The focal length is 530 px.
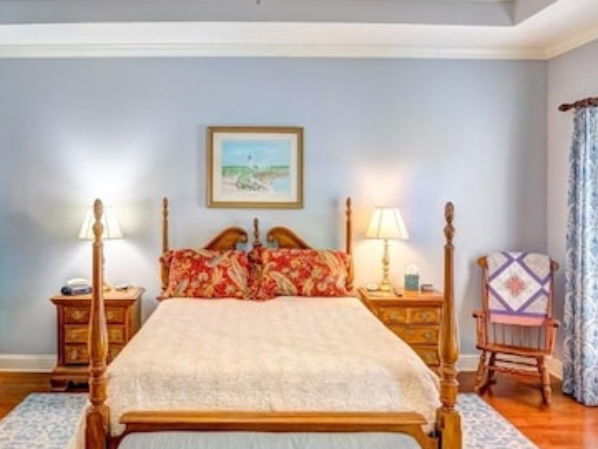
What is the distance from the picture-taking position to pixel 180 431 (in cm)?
241

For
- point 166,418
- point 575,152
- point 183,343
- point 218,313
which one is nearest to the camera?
point 166,418

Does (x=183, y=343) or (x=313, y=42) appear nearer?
(x=183, y=343)

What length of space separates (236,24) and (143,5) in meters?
0.74

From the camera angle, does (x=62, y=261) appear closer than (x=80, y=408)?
No

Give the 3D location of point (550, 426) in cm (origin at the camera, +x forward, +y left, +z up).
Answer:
(399, -174, -142)

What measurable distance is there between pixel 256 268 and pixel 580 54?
3205 mm

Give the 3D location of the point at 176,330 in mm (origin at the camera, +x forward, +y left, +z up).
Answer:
(3228, 762, -654)

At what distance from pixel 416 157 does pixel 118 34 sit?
2.83 m

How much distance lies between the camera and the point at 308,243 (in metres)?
4.92

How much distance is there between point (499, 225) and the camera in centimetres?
515

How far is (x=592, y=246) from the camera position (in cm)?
444

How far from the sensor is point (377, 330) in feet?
11.1

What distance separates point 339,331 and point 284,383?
79cm

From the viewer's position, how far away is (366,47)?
16.0 ft

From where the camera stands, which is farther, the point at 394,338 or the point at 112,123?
the point at 112,123

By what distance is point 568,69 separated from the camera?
191 inches

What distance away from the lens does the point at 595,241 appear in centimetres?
445

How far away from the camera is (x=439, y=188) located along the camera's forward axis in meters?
5.06

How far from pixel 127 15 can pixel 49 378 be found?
125 inches

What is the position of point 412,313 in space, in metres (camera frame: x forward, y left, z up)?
(4.49, -0.91, -0.73)

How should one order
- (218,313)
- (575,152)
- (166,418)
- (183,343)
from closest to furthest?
(166,418), (183,343), (218,313), (575,152)

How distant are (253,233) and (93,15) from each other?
7.36 feet
